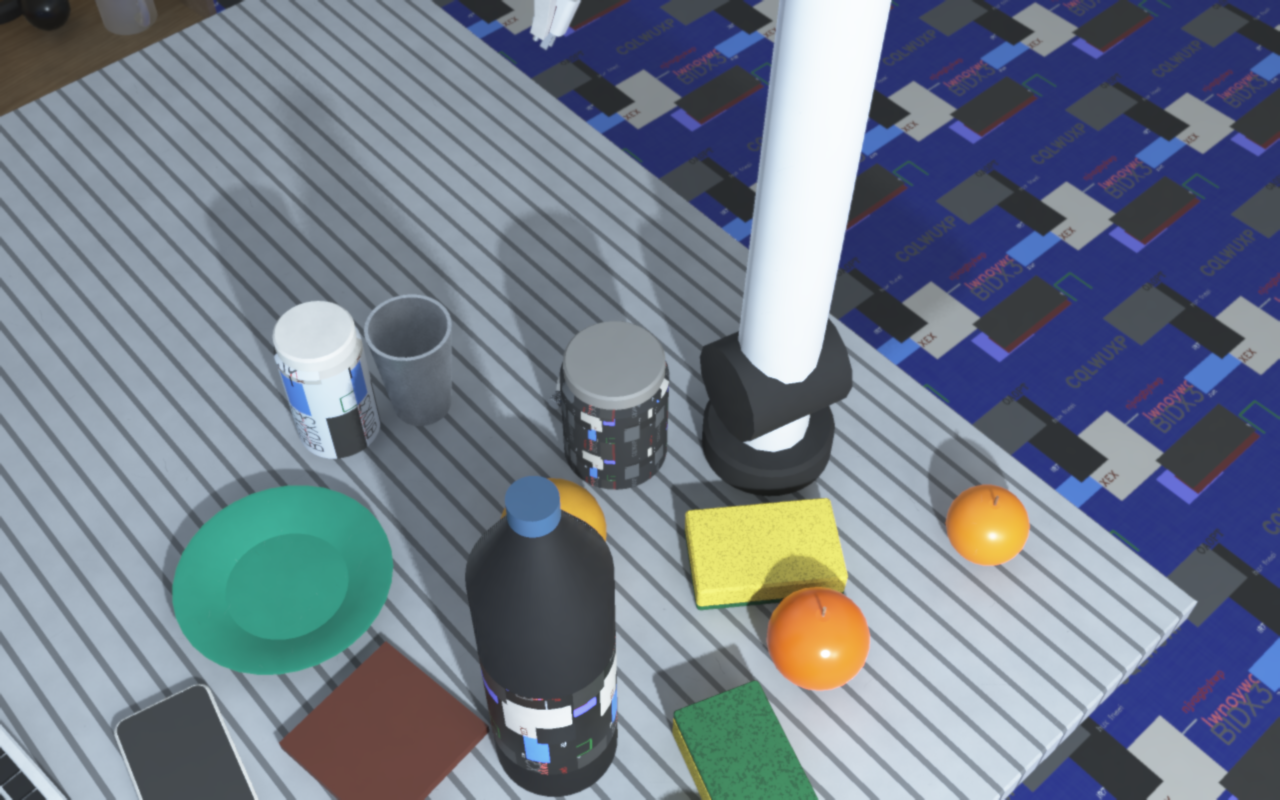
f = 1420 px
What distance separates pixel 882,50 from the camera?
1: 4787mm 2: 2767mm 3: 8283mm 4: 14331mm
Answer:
2: 2767mm
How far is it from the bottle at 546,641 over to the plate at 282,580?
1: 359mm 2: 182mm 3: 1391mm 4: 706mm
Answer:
1: 359mm
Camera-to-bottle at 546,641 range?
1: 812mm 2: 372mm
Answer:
1: 812mm
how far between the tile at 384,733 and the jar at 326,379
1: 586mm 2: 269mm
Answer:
2: 269mm
